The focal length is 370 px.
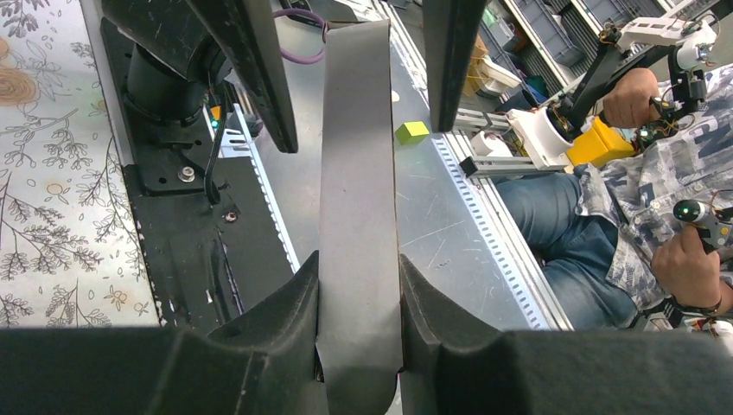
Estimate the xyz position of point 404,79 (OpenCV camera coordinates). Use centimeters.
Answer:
(6.6, -24.5, 69.1)

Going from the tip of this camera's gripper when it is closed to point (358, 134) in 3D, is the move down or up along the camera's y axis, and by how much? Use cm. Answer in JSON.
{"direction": "up", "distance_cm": 4.4}

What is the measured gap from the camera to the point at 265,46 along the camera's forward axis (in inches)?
3.86

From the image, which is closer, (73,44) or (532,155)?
(73,44)

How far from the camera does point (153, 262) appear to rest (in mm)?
291

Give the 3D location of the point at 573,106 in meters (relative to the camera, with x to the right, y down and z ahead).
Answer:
(0.443, -0.226, 0.797)

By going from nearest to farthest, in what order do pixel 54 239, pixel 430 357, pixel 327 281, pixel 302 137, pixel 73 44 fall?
pixel 430 357 → pixel 327 281 → pixel 54 239 → pixel 73 44 → pixel 302 137

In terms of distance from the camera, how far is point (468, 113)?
0.73 m

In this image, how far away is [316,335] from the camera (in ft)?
0.34

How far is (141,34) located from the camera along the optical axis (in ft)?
0.82

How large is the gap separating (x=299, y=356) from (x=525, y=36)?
426.4 centimetres

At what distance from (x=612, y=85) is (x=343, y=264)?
89.3 cm

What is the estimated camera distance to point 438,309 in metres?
0.09

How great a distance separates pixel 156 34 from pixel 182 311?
0.20 meters

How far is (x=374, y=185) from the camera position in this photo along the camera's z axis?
0.380 ft

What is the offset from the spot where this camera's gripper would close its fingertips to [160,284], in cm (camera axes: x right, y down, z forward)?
(-15.9, 3.8, 13.7)

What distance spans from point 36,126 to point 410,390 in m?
0.35

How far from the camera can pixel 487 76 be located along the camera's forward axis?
10.475ft

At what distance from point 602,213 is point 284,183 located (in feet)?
2.78

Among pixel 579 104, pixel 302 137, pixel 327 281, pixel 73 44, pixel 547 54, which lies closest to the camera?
pixel 327 281

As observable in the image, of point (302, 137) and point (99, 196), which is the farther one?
point (302, 137)

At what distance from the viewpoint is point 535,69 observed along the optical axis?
3.60 metres

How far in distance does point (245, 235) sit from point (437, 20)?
288 mm

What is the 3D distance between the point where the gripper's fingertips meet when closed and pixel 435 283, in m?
0.34

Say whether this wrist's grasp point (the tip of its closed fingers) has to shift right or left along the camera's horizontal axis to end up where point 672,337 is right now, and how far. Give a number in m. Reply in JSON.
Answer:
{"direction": "right", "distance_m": 0.030}

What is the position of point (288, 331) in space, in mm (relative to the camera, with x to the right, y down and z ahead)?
(-16, 24, 74)

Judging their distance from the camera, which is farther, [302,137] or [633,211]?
[633,211]
